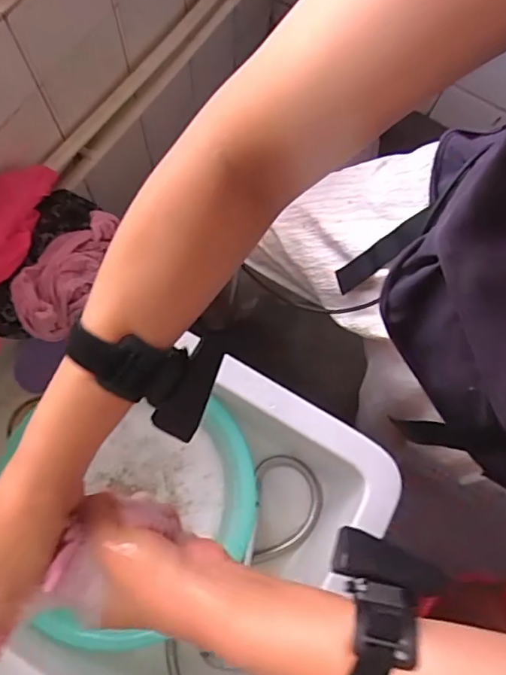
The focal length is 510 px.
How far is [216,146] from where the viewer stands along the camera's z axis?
0.856ft

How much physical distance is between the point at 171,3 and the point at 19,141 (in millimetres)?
315

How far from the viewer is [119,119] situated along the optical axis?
0.718m

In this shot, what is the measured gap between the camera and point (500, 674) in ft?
0.953

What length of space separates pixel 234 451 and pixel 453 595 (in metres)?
0.642

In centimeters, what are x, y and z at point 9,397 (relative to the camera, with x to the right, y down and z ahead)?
(-36.0, 8.4, 75.1)

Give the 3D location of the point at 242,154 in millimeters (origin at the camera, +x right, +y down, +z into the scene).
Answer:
(-6, -97, 259)

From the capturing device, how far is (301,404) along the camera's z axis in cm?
60.7

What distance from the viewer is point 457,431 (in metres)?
0.438

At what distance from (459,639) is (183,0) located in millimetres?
830

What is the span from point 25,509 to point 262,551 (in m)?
0.472

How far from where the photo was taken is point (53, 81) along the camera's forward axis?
23.68 inches

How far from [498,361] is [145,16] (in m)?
0.652

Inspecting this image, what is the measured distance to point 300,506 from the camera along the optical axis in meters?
0.730

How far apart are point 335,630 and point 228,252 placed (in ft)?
0.759

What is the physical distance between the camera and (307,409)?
60.7 cm

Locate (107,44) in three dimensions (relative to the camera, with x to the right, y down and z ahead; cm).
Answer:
(-19.5, -39.3, 64.7)

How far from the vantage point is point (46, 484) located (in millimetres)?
308
